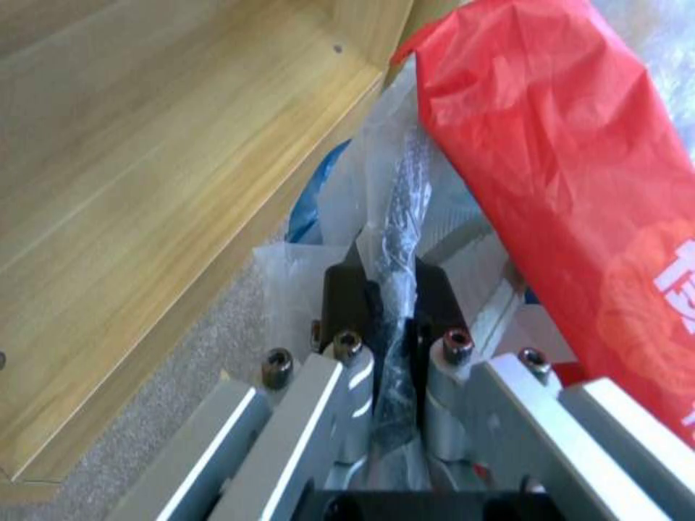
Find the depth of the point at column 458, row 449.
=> approx. 0.095 m
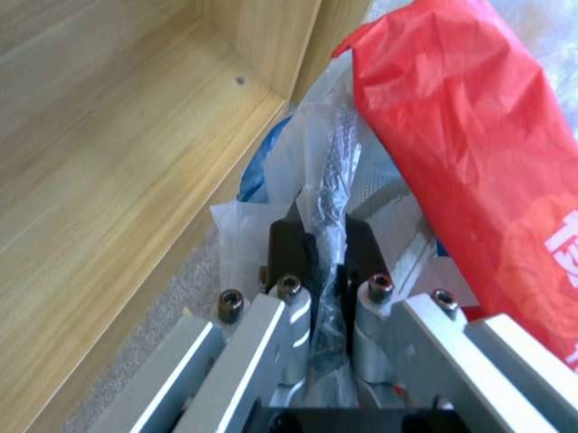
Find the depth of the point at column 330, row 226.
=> approx. 0.111 m
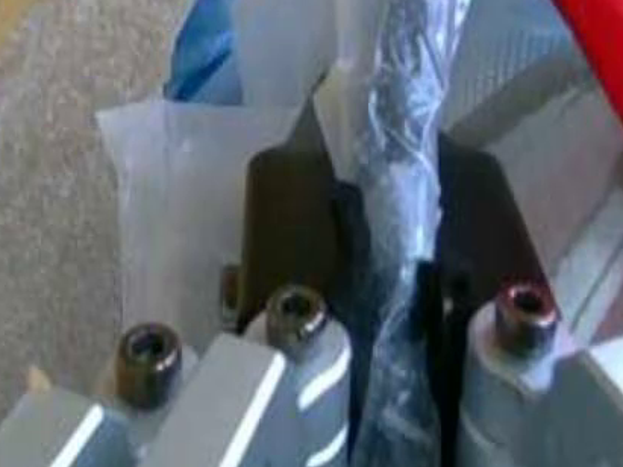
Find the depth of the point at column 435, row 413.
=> approx. 0.107 m
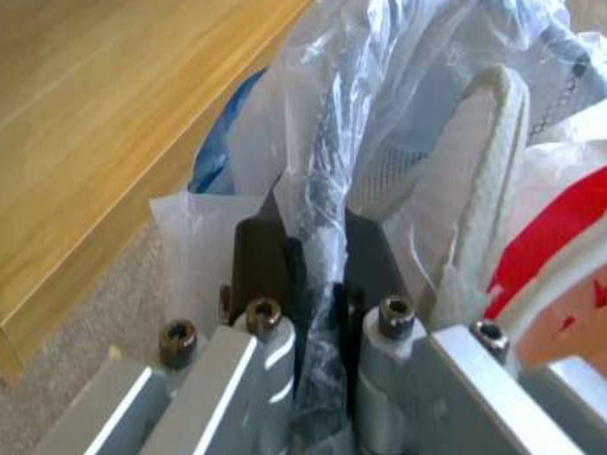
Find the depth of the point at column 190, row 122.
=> approx. 0.458 m
